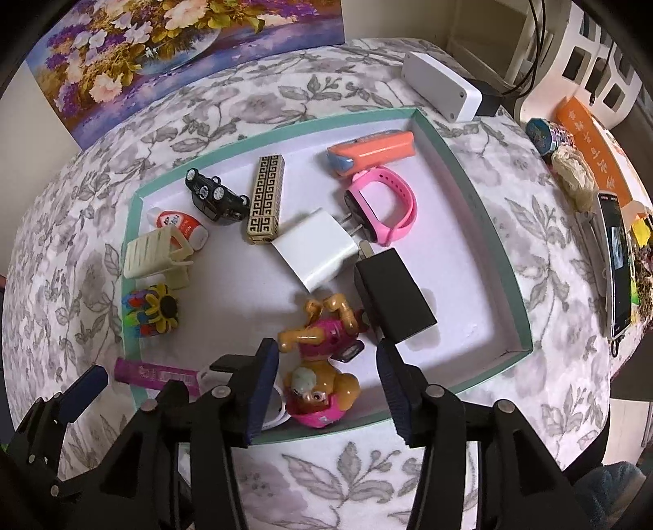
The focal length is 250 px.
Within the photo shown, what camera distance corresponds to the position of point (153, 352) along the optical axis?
0.170 meters

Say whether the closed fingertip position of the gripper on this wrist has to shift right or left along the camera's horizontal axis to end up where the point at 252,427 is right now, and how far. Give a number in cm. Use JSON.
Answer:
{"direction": "left", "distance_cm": 2.5}

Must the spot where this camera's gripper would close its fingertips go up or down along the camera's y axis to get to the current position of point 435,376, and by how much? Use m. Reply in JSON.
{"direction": "down", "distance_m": 0.030}

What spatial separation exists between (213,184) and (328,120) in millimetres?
112

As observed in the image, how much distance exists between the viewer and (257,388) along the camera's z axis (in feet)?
0.267

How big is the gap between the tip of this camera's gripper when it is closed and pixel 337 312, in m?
0.027

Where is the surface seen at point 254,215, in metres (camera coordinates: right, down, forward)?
(-0.052, -0.047, 0.175)

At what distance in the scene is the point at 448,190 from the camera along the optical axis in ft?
0.603

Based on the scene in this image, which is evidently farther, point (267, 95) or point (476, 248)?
point (267, 95)

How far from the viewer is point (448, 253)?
172 mm

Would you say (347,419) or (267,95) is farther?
(267,95)

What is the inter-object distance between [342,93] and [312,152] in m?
0.110

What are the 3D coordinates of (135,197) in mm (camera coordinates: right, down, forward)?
(-187, -81, 184)

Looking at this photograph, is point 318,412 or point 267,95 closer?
point 318,412

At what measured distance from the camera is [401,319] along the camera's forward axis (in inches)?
4.88

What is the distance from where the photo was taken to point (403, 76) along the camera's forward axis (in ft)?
0.767

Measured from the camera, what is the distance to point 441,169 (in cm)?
18.5

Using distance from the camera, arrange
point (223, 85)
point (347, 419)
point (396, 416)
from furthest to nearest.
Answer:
point (223, 85)
point (347, 419)
point (396, 416)

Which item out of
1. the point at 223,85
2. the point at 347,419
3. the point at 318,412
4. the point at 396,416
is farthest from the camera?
the point at 223,85

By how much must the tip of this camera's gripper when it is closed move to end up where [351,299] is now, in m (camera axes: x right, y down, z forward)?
(0.017, -0.024, 0.039)

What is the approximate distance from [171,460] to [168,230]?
0.142 metres

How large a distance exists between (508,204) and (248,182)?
0.243 metres

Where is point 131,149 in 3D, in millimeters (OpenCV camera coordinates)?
(-270, -183, 235)

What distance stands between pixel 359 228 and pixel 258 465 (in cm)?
18.9

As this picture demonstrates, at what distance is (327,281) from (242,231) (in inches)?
3.30

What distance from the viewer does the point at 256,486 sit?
137 millimetres

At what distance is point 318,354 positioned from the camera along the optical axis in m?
0.140
